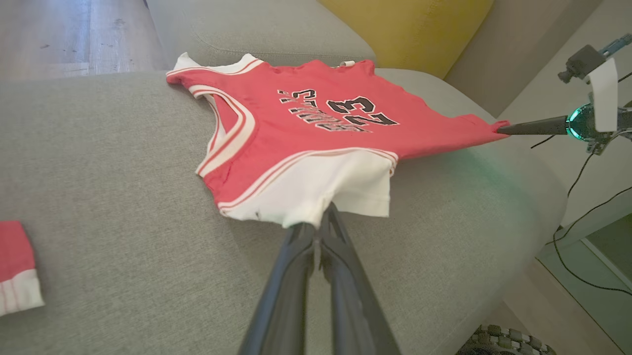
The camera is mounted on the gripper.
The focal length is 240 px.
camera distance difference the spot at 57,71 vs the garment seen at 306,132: 0.51 metres
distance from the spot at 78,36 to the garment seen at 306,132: 1.33 metres
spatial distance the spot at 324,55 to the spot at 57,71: 0.95 metres
